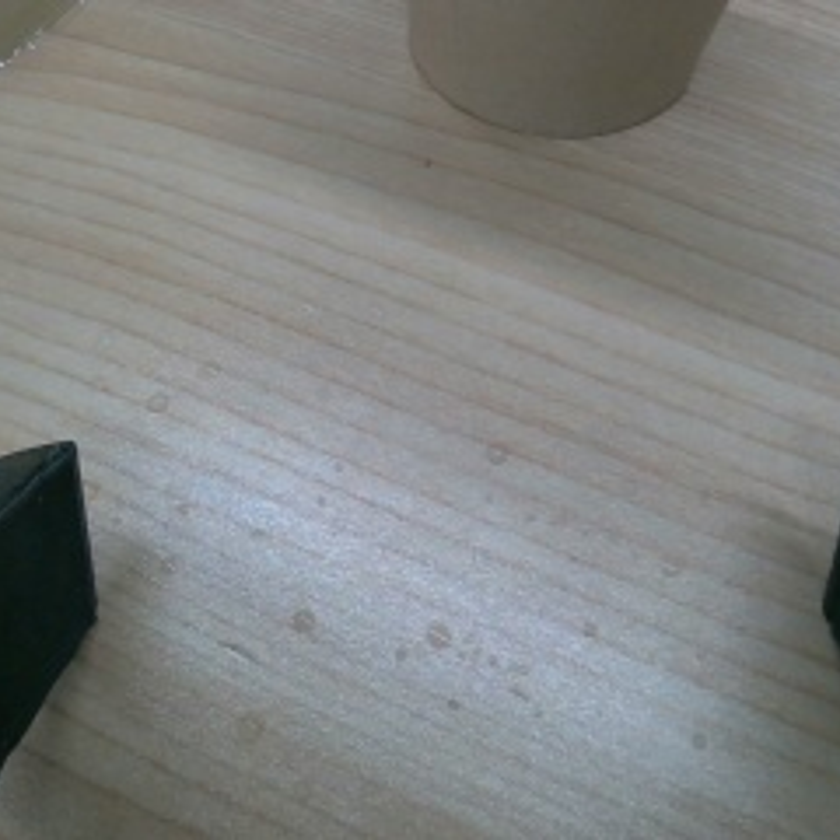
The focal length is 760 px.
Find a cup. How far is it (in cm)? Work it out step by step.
Pixel: (565, 68)
Edges: (421, 68), (694, 68)
Size in pixels = 694 - 421 = 273 px
Real size ≈ 4.7 cm
Distance from the camera = focal length × real size / size in pixels = 760 × 4.7 / 273 = 13.1 cm
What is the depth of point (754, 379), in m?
0.113
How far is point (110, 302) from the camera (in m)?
0.119
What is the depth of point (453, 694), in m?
0.093
